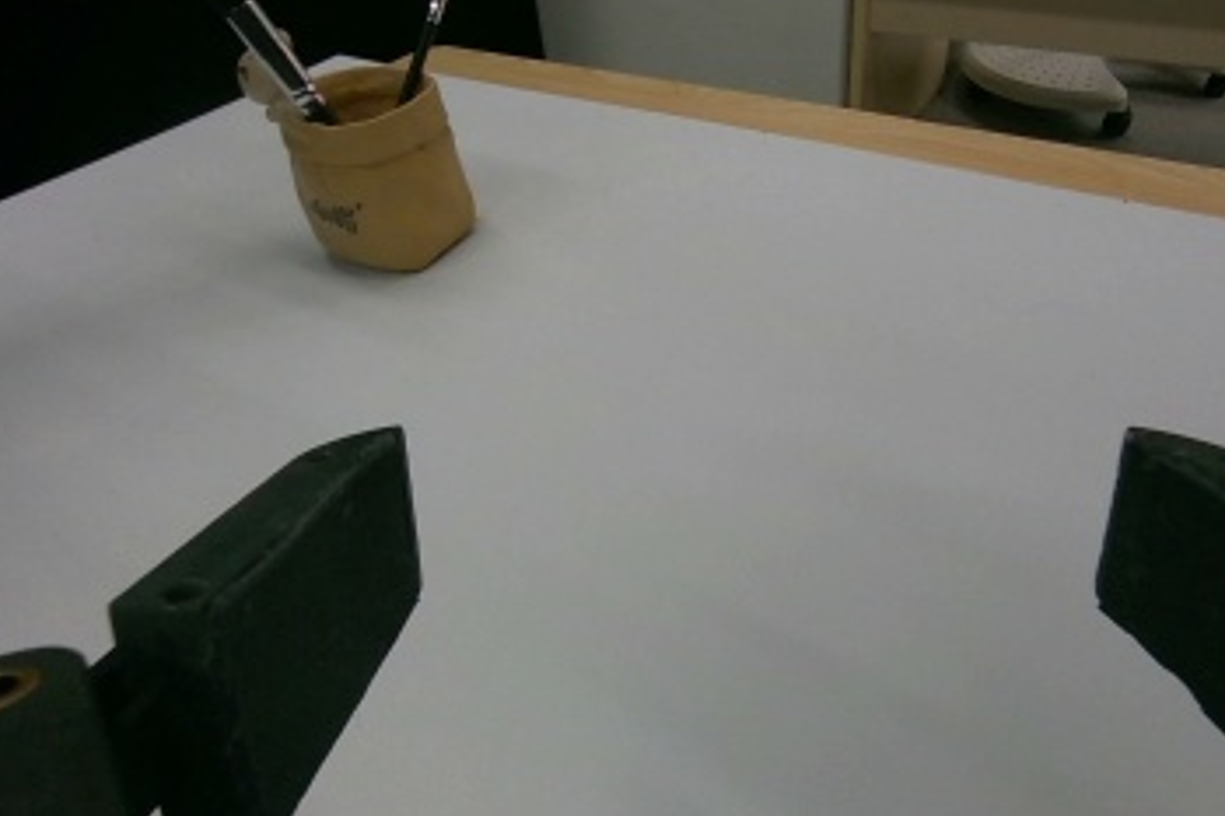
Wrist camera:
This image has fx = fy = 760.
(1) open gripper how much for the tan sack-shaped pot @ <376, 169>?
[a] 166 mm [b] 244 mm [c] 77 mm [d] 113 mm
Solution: c
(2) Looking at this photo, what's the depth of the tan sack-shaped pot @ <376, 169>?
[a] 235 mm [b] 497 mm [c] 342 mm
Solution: c
